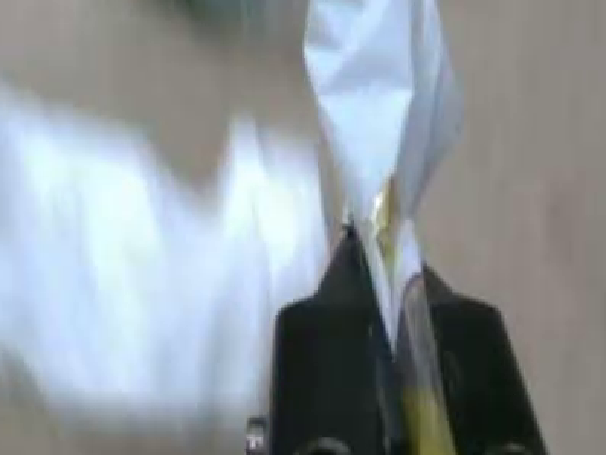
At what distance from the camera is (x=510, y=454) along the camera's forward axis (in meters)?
0.09

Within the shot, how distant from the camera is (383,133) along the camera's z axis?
13.3 cm

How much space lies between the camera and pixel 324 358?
11.2cm

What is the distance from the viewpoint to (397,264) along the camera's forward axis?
0.13 meters

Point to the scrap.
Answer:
(380, 83)

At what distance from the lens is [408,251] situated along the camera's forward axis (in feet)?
0.42

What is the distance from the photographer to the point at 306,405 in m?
0.10

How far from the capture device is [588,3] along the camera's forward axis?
278mm
